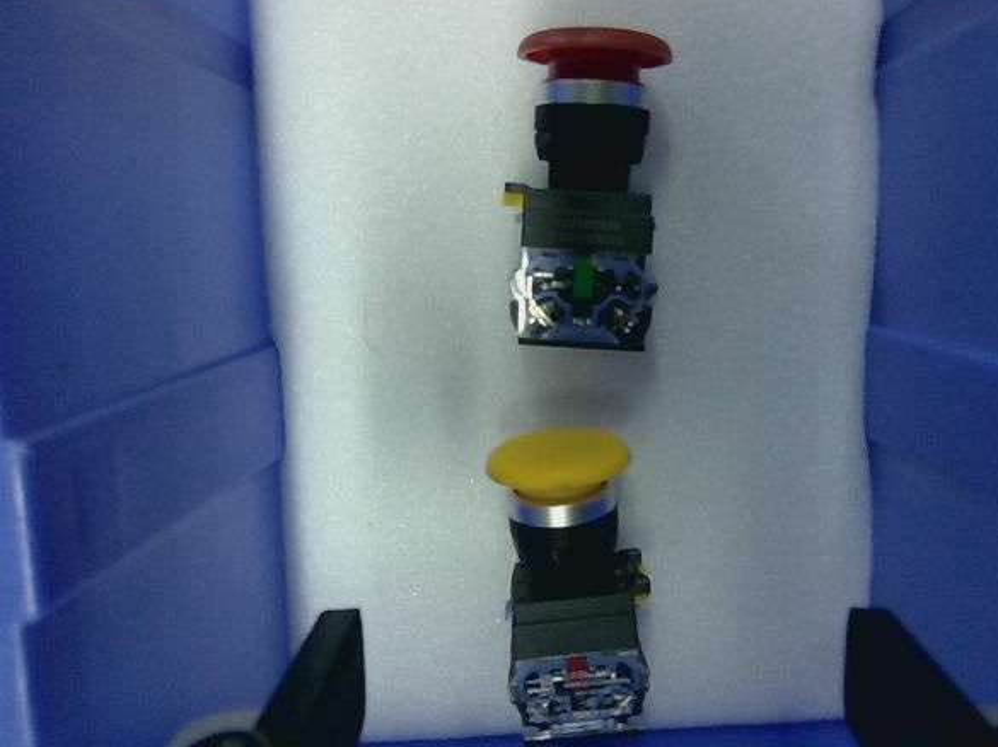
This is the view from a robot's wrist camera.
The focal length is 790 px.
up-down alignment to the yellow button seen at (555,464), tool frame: 19 mm up
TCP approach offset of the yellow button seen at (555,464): 52 mm
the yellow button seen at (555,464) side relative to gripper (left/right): left
